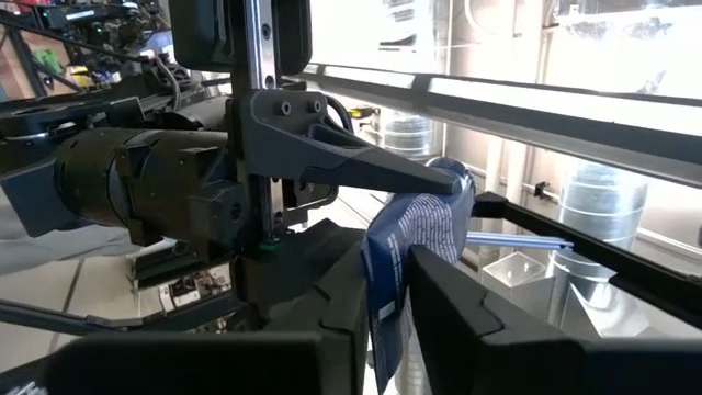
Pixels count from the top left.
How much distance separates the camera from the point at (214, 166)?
Looks like 153 millimetres.
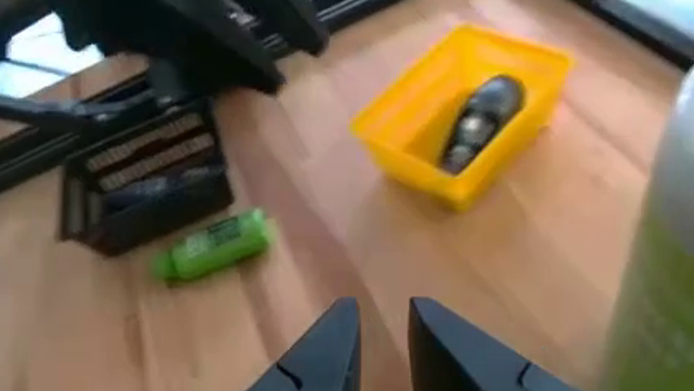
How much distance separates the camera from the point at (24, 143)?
Looks like 616 millimetres.
